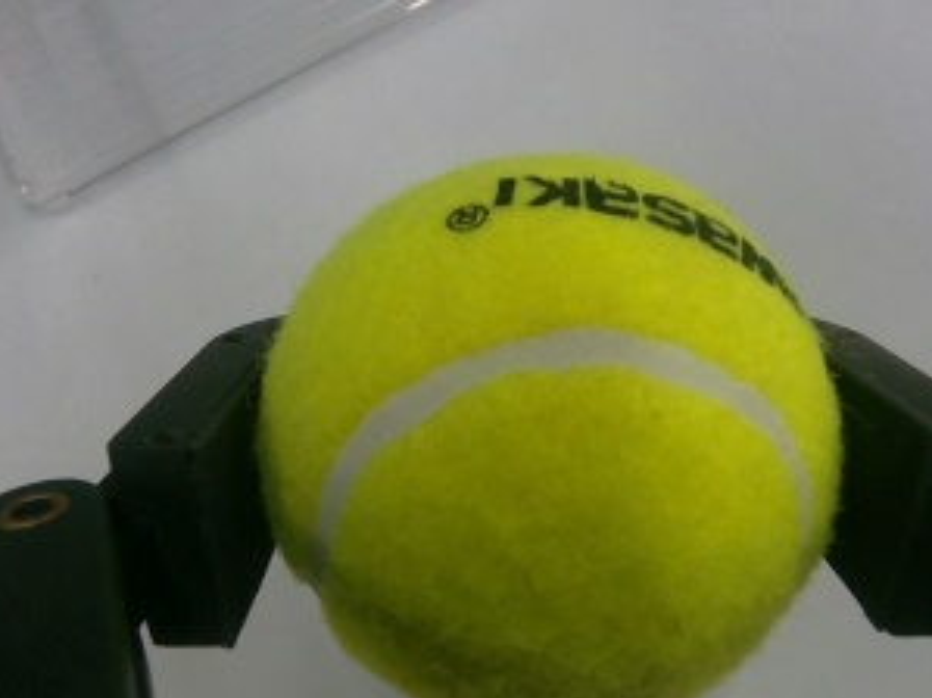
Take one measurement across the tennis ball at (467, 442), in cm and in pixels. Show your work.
Real span: about 6.3 cm
Endpoints: (260, 442), (836, 442)
Span in pixels = 836 - 260 = 576 px
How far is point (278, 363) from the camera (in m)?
0.076
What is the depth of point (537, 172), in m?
0.074
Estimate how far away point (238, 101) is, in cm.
21.6
